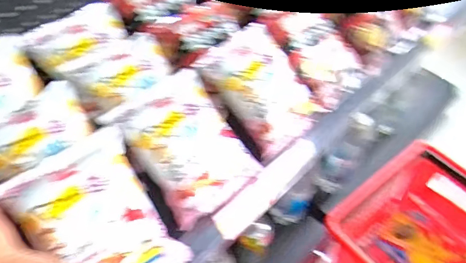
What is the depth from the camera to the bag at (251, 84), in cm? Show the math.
Edges: (226, 40), (297, 138)
True span across the view ≈ 18.2 cm
Apparent span = √((297 − 226)² + (138 − 40)²) = 121 px
Focal length ≈ 420 px
Depth = focal length × true span ÷ apparent span = 420 × 18.2 ÷ 121 = 63.2 cm
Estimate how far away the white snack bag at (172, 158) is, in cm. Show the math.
Edges: (143, 93), (223, 204)
True span across the view ≈ 17.6 cm
Apparent span = √((223 − 143)² + (204 − 93)²) = 137 px
Depth = focal length × true span ÷ apparent span = 420 × 17.6 ÷ 137 = 54.0 cm
